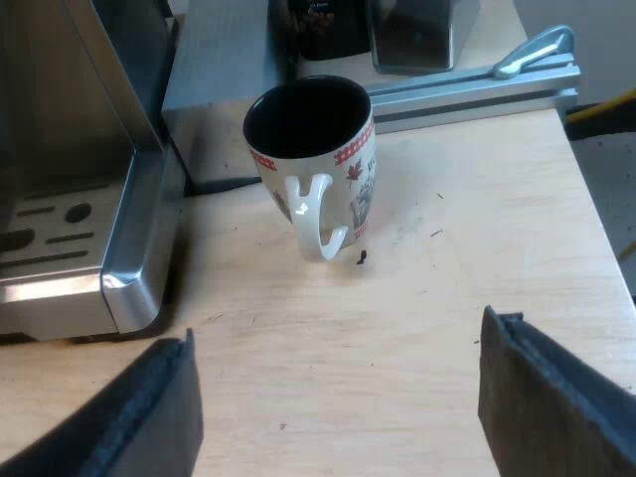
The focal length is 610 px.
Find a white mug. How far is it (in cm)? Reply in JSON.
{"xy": [308, 129], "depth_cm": 41.9}
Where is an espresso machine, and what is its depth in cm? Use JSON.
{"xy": [93, 176], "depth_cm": 44.7}
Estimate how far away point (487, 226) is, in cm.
43.3
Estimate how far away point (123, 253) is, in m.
0.394
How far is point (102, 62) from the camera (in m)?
0.405
